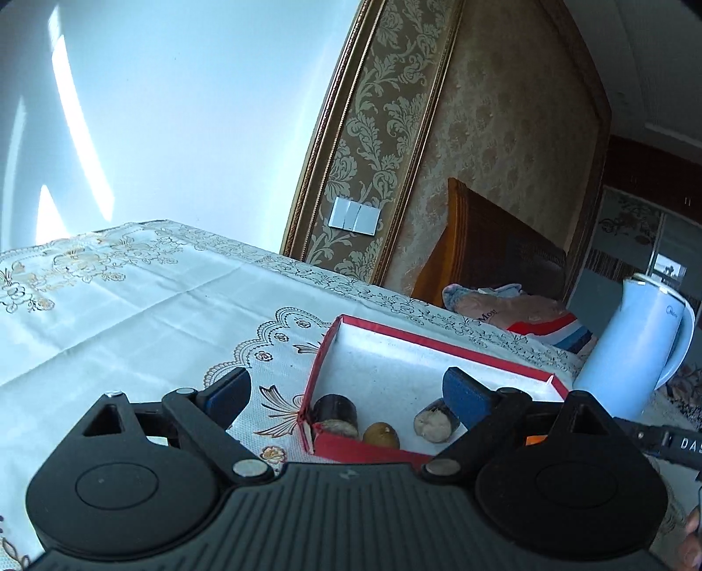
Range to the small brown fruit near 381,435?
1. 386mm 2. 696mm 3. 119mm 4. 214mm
4. 214mm
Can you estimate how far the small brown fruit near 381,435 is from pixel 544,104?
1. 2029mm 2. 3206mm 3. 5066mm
1. 2029mm
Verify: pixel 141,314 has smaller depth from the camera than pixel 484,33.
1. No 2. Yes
2. Yes
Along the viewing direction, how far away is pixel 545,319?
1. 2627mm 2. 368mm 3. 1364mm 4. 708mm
3. 1364mm
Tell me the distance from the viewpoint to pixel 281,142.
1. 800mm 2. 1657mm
1. 800mm
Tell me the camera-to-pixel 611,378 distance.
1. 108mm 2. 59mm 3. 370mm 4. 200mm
3. 370mm
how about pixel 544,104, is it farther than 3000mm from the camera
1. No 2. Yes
1. No
